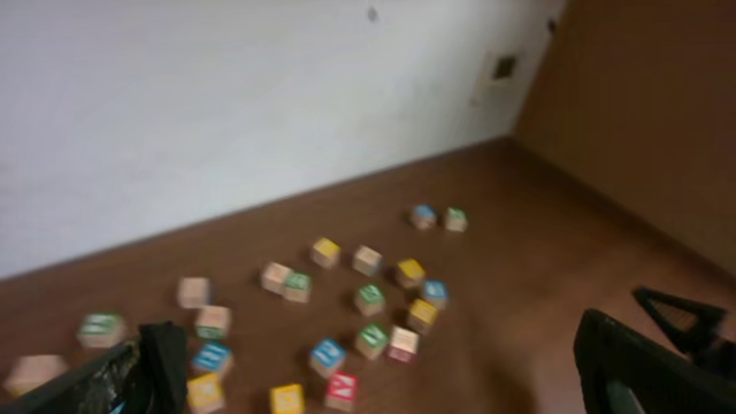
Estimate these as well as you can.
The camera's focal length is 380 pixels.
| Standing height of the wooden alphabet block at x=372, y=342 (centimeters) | 3 |
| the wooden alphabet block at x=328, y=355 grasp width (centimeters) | 4 |
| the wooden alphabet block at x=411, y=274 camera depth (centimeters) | 60 |
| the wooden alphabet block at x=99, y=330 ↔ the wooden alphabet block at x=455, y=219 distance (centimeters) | 58 |
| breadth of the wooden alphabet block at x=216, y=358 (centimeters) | 4 |
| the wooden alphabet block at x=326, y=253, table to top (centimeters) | 3 |
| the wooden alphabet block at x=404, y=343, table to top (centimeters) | 3 |
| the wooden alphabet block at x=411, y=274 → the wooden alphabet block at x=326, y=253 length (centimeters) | 14 |
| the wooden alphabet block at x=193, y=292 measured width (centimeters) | 4 |
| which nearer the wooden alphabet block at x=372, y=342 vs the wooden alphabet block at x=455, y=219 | wooden alphabet block at x=372, y=342 |
